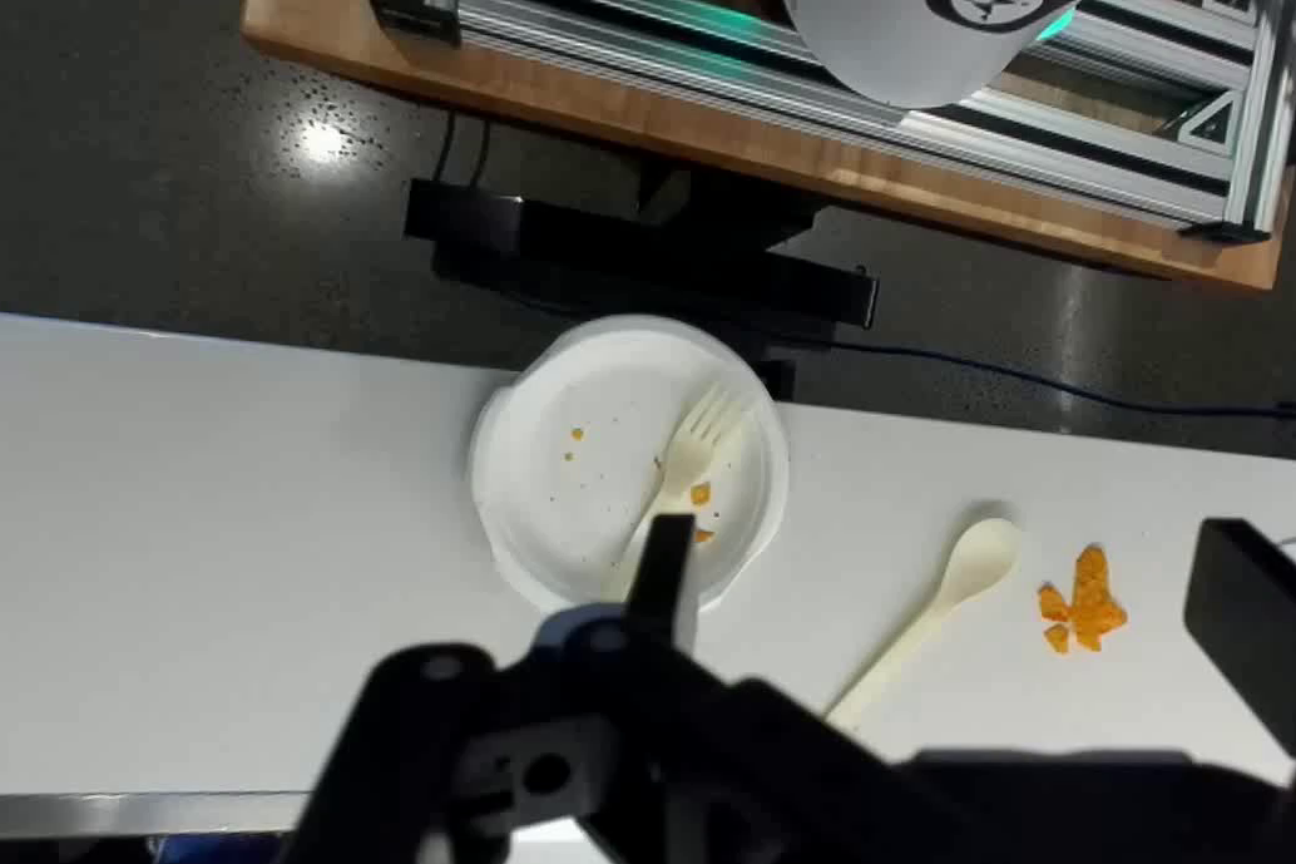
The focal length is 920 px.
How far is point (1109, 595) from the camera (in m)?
0.520
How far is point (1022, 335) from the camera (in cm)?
129.4
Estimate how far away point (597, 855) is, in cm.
46.3
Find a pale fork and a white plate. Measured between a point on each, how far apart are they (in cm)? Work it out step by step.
Pale fork: pixel (692, 455), depth ≈ 45.4 cm
White plate: pixel (529, 463), depth ≈ 43.7 cm
Difference across the image ≈ 7.6 cm
Depth difference = 45.4 - 43.7 = 1.7 cm
Straight-line distance = √(difference across the image² + depth difference²) = √(7.6² + 1.7²) = 7.8 cm
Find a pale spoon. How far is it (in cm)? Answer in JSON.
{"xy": [980, 561], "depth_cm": 49.8}
